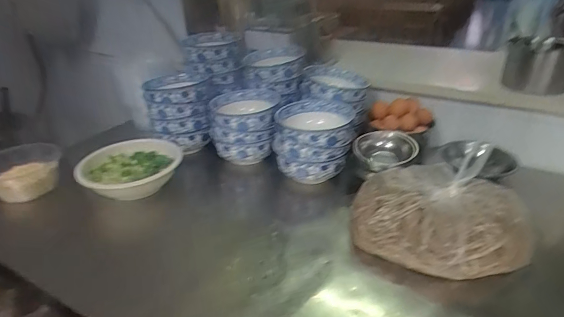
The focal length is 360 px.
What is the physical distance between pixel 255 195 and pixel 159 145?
0.27 metres

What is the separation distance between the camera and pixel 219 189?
0.84 metres

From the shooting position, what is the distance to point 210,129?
2.857 feet

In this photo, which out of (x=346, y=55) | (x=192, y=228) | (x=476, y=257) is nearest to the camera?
(x=476, y=257)

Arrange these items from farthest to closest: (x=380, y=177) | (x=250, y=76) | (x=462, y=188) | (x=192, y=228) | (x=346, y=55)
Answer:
1. (x=346, y=55)
2. (x=250, y=76)
3. (x=192, y=228)
4. (x=380, y=177)
5. (x=462, y=188)

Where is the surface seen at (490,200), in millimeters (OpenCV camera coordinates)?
(351, 70, 611)

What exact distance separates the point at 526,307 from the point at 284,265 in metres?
0.36

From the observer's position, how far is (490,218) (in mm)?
588

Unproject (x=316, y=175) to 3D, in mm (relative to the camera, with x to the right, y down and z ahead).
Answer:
(73, 37, 769)

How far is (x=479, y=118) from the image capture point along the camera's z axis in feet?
2.81

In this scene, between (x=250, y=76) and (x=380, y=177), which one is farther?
(x=250, y=76)

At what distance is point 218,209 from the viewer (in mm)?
802

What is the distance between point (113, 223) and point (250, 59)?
0.51 metres

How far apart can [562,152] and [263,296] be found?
75.2 centimetres

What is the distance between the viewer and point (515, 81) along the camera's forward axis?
2.824 feet

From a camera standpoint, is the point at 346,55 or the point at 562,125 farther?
the point at 346,55

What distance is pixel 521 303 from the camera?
538mm

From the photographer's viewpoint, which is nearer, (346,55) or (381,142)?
(381,142)

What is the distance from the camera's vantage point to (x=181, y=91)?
0.84m

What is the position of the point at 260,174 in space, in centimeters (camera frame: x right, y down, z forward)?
(-5.1, 3.7, 86.0)

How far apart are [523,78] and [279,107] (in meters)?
0.57

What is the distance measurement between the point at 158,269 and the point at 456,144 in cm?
70.0

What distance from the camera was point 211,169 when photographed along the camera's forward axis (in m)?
0.89
